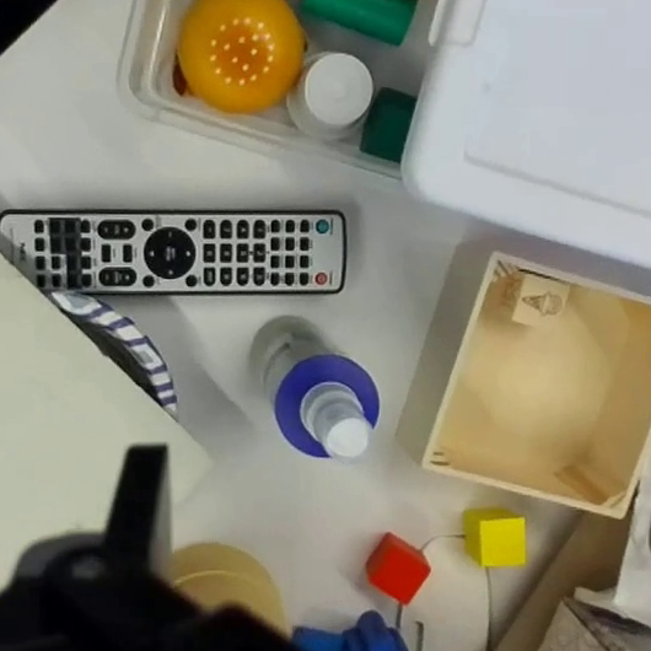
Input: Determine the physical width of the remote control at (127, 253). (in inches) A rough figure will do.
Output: 2 inches.
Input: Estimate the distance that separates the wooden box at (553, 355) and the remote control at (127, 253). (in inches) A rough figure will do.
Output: 11 inches.
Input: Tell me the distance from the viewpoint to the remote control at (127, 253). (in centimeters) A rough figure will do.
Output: 53 centimeters.
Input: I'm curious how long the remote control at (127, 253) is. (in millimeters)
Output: 204 millimeters.
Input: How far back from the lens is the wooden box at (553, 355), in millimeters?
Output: 592 millimeters.
